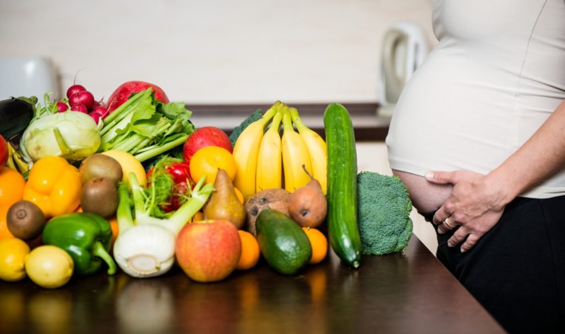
Which one is more in the foreground, the yellow banana at <250, 153> or the green bell pepper at <81, 240>?

The green bell pepper

How far away from the viewer does the surface at <267, 197> sit, in centimeters?

104.6 cm

What's the camera depth reading for the cucumber at <342, 185>, in centimeters?

104.0 cm

